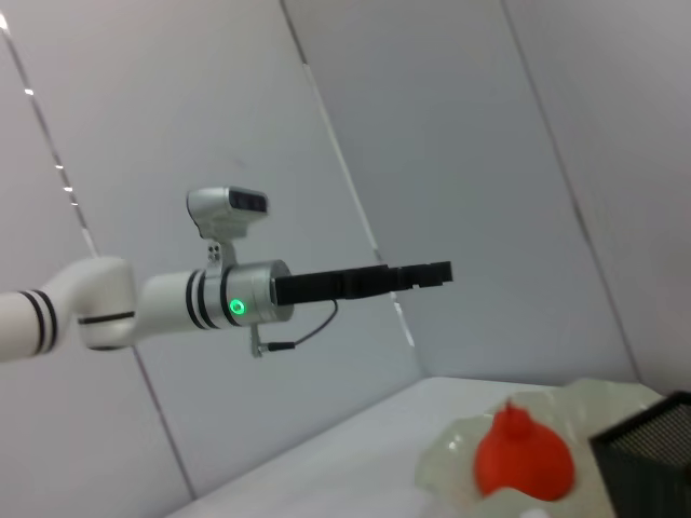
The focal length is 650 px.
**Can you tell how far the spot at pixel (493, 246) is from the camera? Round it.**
It's roughly 84cm from the lens.

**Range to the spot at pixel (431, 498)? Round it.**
That's 64cm.

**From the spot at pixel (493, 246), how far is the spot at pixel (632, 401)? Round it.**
Around 30cm, point to point.

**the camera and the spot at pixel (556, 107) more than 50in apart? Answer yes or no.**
No.

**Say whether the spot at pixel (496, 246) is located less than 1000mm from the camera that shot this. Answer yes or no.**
Yes.

